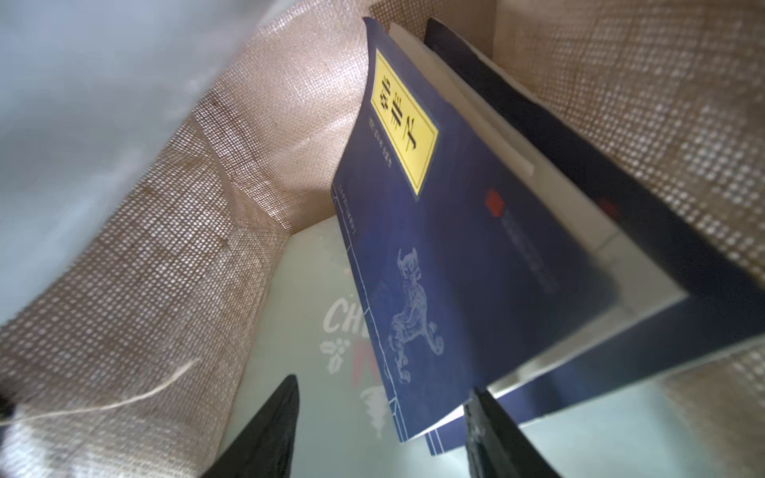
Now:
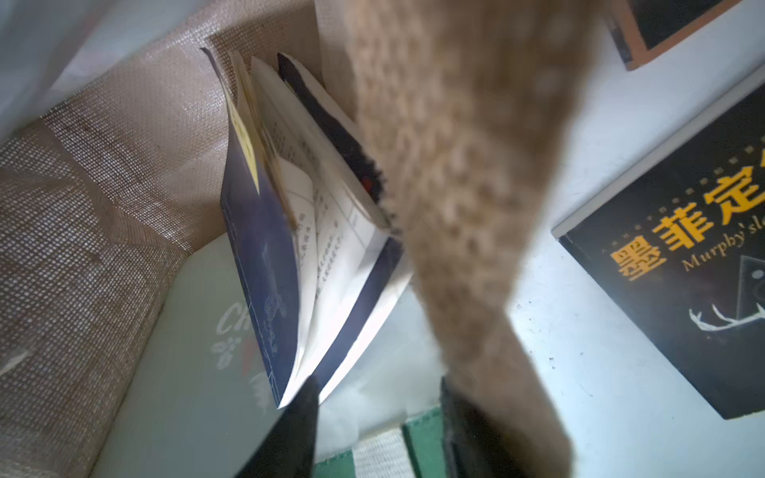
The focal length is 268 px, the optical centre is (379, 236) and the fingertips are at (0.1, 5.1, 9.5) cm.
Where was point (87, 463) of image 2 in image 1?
[216, 449]
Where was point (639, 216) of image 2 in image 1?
out of view
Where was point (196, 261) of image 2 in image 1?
[300, 244]
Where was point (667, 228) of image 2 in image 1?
out of view
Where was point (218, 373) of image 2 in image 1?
[329, 377]
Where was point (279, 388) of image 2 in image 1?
[408, 423]
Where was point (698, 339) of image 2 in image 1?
out of view
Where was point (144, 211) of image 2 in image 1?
[254, 189]
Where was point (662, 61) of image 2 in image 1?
out of view
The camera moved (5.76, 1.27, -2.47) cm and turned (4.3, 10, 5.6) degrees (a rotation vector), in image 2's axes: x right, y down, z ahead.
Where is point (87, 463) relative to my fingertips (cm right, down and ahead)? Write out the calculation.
Same point in image 1: (216, 449)
Lens distortion: small
Corrected for the turn = (216, 449) rotated by (-4.3, -10, -5.6) degrees = (156, 538)
Parallax in y = 538 - 463 = 75 px
Pixels from centre = 538 - 236 = 302 px
Depth = (focal length * move down - pixels from centre * move ahead) / parallax = (268 * 1.27 - 302 * (-2.47)) / 75 = (340.36 - (-745.94)) / 75 = 1086.3 / 75 = 14.5 cm
Right of the camera ≈ -15.8 cm
Down from the camera ≈ 11.4 cm
Offset = (right, down, depth) - fingertips = (-15.8, 11.4, 14.5) - (0.1, 5.1, 9.5) = (-15.9, 6.3, 5.0) cm
Between the fingers? no
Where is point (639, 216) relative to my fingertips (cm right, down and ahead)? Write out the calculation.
Same point in image 1: out of view, so can't triangulate
Estimated depth ≈ 18.6 cm
Right of the camera = (x - centre x) * depth / focal length = (639 - 379) * 18.6 / 268 = 18.0 cm
Down from the camera = (y - centre y) * depth / focal length = (216 - 236) * 18.6 / 268 = -1.4 cm
Offset = (right, down, depth) - fingertips = (18.0, -1.4, 18.6) - (0.1, 5.1, 9.5) = (17.9, -6.5, 9.1) cm
Between the fingers? no
